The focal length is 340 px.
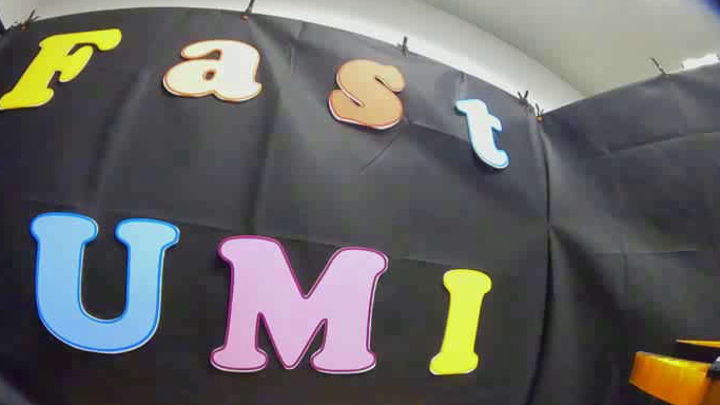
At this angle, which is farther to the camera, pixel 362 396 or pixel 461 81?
pixel 461 81

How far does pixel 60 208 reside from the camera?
0.528 meters

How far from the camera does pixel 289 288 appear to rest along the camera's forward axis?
2.113 ft

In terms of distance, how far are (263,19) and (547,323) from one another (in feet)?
4.292

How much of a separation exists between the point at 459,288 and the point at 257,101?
688 mm

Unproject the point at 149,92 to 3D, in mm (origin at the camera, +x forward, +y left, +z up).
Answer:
(673, 489, 333)

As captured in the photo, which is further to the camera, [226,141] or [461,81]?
[461,81]

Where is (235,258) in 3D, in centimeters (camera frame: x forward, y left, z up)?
(62.9, 24.3, -12.0)

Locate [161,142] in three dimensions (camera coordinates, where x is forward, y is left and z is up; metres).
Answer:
(0.648, 0.422, 0.168)

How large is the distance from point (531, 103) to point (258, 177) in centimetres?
117.8

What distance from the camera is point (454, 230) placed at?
2.703 ft

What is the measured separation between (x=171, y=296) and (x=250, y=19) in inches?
34.91

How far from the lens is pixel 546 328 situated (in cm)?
82.8

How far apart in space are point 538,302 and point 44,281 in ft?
4.142

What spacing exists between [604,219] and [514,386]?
2.022 ft

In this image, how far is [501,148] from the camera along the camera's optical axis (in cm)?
100.3

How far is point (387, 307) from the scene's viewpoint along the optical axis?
70.6cm

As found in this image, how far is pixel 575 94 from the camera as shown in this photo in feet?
8.370

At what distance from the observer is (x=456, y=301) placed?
764 millimetres

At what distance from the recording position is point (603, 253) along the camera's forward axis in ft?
2.595
